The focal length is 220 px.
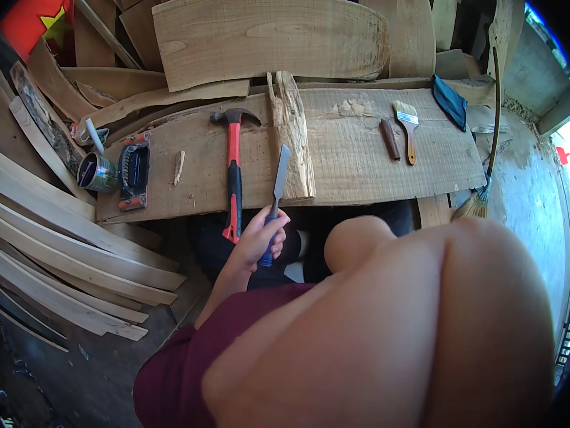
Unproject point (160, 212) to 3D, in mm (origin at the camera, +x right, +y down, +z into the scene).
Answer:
(-320, -6, 500)

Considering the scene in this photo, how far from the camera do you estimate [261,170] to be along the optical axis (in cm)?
50.3

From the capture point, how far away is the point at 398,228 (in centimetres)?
56.2

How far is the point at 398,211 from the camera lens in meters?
0.56

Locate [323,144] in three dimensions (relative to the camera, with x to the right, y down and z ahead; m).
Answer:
(0.094, -0.168, 0.505)

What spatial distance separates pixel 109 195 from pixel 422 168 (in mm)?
897

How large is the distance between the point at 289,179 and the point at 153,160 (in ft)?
1.25

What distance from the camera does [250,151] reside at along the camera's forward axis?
0.51 m

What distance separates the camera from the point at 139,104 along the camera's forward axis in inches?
20.14

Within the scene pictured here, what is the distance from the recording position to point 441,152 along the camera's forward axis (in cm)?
49.7

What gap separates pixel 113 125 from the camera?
0.58m

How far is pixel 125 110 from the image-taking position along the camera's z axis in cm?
51.1

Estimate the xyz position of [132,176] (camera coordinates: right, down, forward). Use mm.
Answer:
(-409, -106, 480)

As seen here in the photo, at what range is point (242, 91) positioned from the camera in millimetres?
518
